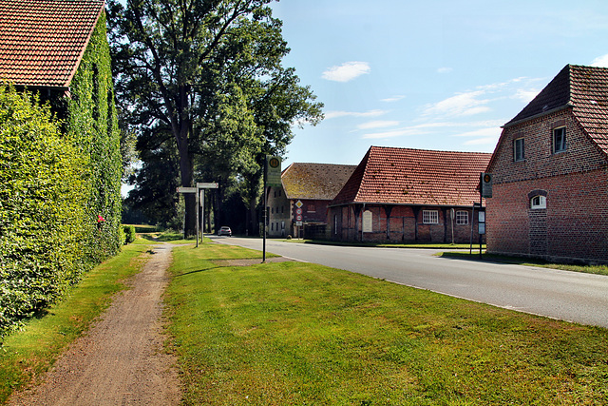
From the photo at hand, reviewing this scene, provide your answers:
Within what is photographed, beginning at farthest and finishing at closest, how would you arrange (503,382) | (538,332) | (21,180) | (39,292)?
1. (39,292)
2. (21,180)
3. (538,332)
4. (503,382)

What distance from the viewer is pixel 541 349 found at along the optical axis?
17.6 feet

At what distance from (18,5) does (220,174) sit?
20.3 m

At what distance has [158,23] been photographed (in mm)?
38344

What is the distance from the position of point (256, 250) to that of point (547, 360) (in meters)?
18.9

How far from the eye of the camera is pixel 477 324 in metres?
6.50

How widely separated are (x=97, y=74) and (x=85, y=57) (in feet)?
8.81

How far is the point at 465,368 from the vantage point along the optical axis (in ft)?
16.9

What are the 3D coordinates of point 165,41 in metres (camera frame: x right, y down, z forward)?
(-10.67, -12.47, 37.72)

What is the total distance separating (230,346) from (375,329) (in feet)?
6.69

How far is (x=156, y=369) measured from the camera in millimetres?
6219

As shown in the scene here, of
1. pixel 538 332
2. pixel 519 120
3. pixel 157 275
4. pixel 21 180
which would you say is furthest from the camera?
pixel 519 120

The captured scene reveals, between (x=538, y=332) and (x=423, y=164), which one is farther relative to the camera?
(x=423, y=164)

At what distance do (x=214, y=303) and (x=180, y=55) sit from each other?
94.1ft

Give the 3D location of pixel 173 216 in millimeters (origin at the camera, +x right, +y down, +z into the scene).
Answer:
(-18863, 1921, 70562)

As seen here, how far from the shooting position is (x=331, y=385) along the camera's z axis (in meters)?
5.16

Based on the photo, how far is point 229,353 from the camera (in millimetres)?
6457

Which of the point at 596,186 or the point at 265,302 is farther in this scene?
the point at 596,186

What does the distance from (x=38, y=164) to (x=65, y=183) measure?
1527mm

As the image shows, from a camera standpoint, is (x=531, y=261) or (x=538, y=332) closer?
(x=538, y=332)

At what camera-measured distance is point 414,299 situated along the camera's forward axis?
8.59 meters

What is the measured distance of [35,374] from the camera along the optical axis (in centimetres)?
601

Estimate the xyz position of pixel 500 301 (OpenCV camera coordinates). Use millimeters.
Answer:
(3478, 1752, 8664)
